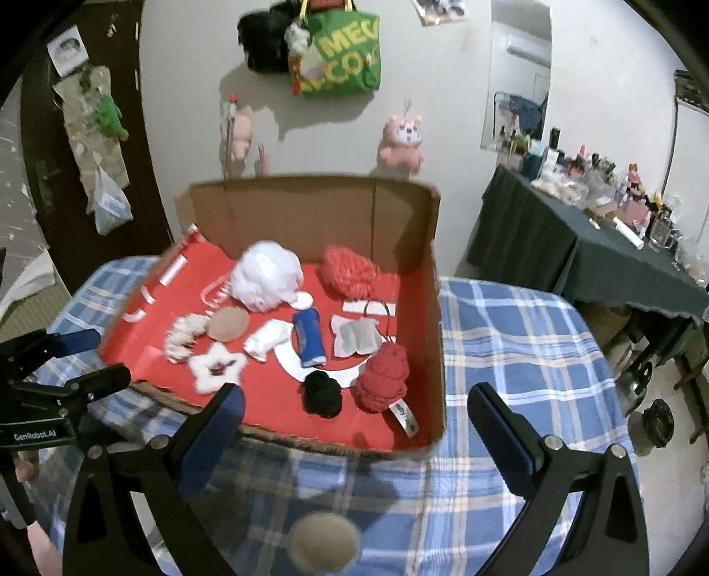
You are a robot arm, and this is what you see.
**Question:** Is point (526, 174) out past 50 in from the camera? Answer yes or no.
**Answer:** No

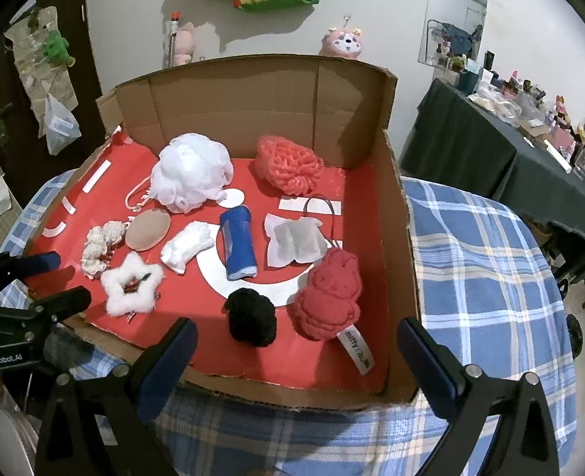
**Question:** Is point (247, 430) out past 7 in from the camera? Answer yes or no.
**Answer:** No

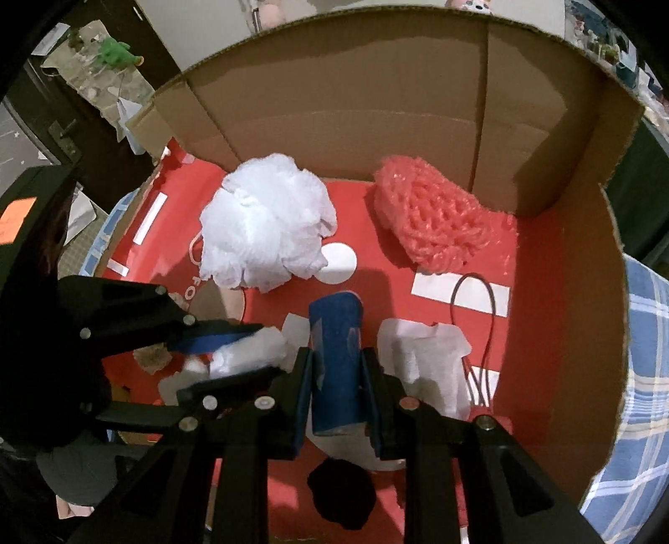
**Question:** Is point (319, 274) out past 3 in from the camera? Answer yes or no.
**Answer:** Yes

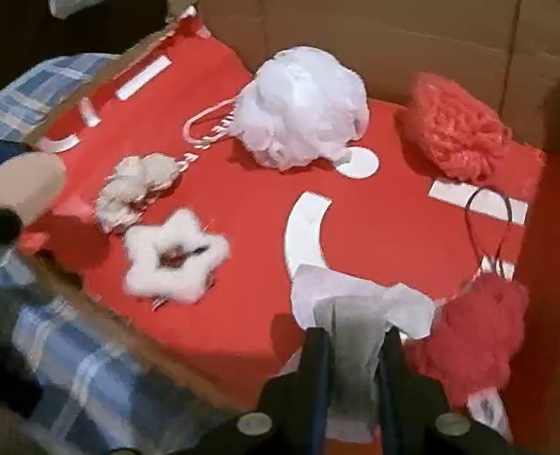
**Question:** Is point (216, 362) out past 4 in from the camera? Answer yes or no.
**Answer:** Yes

